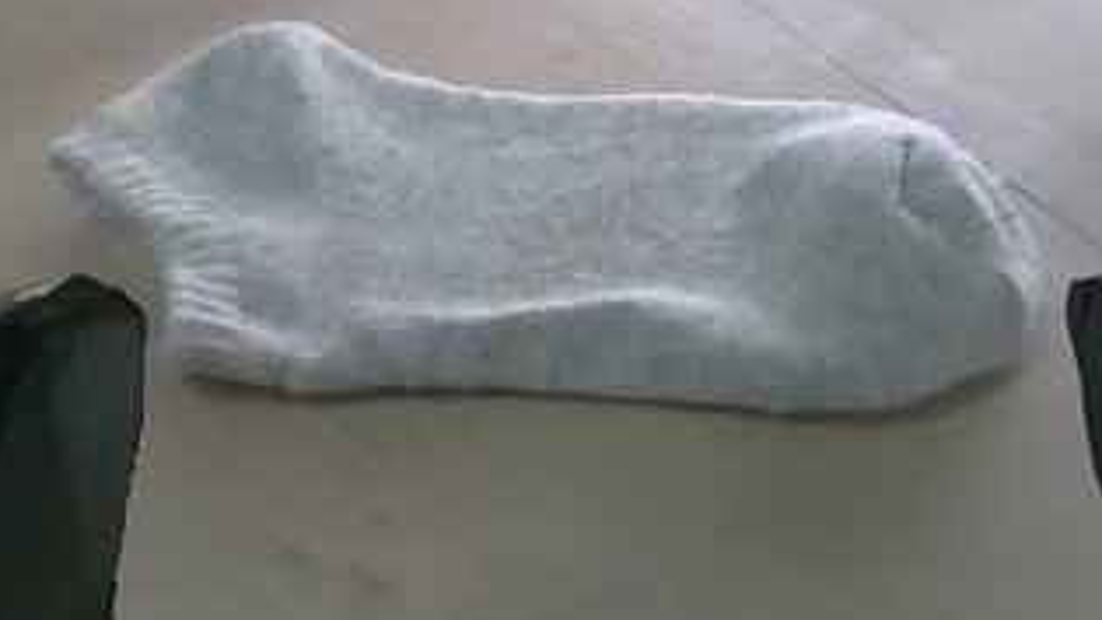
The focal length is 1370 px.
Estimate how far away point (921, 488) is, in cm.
20.6
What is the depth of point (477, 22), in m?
0.30
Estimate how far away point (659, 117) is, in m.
0.27
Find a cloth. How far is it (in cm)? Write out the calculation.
Location: (355, 222)
Endpoints: (60, 173), (1029, 316)
Span in pixels = √((1029 - 60)² + (316 - 173)²) = 979 px
Real span ≈ 17.6 cm
Distance = focal length × real span / span in pixels = 1370 × 17.6 / 979 = 24.6 cm
